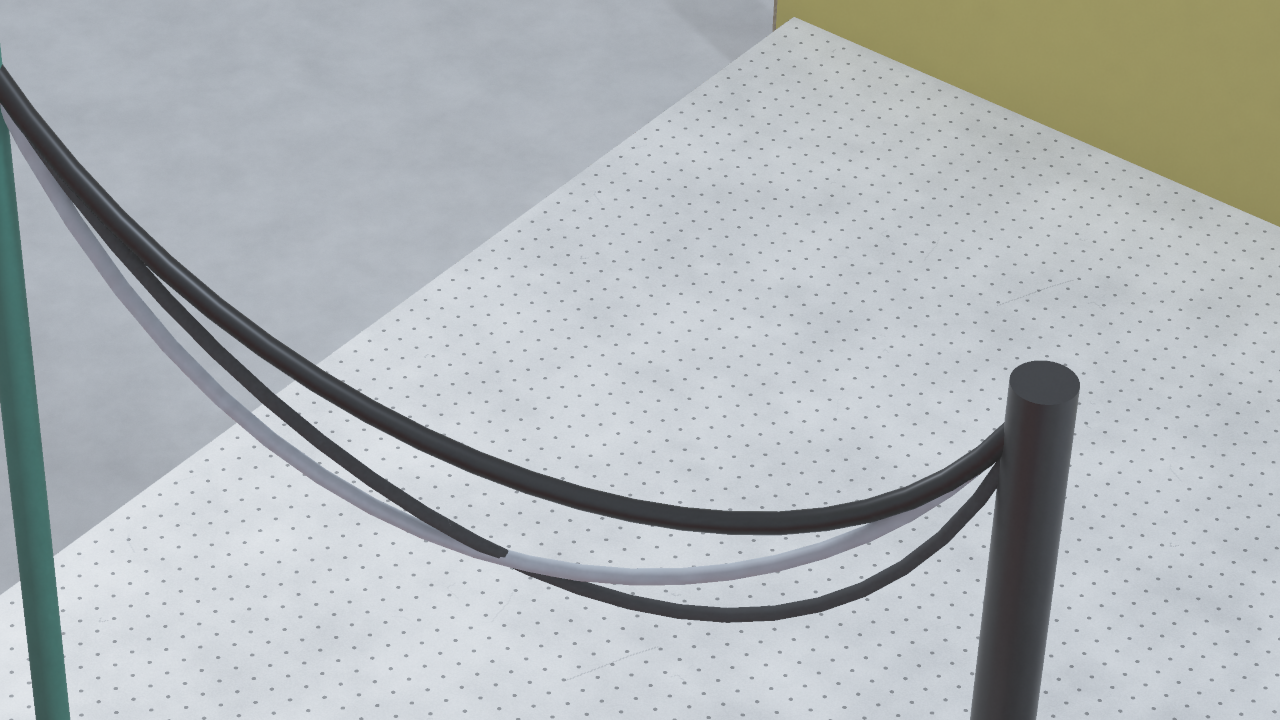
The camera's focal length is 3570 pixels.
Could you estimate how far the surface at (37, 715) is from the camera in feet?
about 5 feet

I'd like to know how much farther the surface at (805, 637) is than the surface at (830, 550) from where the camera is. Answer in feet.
about 1 foot

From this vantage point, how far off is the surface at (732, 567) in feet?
about 4 feet

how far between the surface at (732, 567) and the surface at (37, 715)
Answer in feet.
about 1 foot

